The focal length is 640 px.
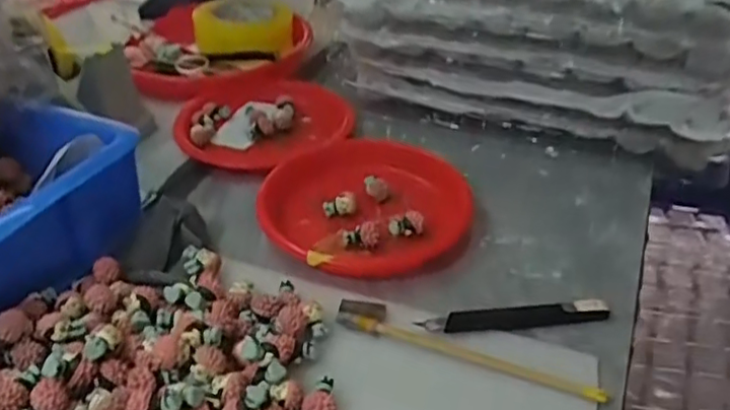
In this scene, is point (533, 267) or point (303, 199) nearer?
point (303, 199)

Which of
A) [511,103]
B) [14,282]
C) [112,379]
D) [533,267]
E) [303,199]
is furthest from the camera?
[533,267]

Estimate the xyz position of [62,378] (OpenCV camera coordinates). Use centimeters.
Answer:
(-18.1, 10.4, 38.2)

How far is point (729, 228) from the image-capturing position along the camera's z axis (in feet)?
3.377

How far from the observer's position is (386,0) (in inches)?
24.96

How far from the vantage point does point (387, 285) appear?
487 mm

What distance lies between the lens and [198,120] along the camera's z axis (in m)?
0.667

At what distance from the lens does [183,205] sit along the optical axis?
503mm

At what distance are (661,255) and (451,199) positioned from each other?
53.7 centimetres

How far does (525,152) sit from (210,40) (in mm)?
436

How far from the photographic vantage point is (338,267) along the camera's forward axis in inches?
19.52

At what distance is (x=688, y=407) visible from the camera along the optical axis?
0.746 metres

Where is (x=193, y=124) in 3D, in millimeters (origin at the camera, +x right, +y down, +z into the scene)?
(-179, -84, 663)

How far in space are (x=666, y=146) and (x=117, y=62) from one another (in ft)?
1.781

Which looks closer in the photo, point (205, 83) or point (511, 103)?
point (511, 103)

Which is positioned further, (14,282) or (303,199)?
(303,199)

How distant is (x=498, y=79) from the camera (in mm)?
635

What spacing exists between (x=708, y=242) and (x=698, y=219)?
4.5cm

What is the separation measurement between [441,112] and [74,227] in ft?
1.241

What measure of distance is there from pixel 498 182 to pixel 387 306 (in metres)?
0.276

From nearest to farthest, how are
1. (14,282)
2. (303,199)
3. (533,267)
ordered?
(14,282), (303,199), (533,267)

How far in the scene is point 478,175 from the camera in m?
0.691

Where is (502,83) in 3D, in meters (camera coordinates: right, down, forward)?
(0.138, -0.121, 0.637)
